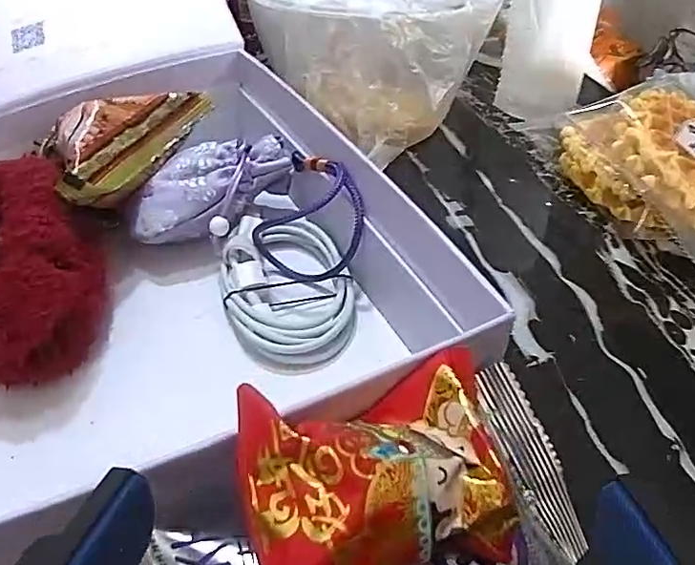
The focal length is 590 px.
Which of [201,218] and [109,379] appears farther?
[201,218]

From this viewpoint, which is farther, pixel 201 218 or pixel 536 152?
pixel 536 152

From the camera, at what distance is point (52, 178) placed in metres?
0.209

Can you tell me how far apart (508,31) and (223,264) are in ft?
0.781

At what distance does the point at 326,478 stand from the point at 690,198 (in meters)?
0.218

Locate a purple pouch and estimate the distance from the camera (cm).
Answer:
[200,190], 23.1 cm

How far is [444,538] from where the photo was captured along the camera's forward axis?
0.112 metres

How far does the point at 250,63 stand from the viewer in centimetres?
28.0

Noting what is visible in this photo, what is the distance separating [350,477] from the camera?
106 mm

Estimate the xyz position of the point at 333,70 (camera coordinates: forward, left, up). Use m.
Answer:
(0.282, 0.007, 0.107)

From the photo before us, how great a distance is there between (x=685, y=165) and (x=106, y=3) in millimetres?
309

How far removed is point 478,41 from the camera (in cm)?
29.1

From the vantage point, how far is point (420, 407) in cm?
13.2

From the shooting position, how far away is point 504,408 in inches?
5.77

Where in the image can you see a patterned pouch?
(129,137)

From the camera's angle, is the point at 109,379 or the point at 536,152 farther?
the point at 536,152

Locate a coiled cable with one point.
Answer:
[291,304]

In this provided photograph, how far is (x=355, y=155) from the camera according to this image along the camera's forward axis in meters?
0.213

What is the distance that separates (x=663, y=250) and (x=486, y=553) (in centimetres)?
21.3

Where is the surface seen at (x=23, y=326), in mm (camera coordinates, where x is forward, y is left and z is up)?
(171, 106, -13)
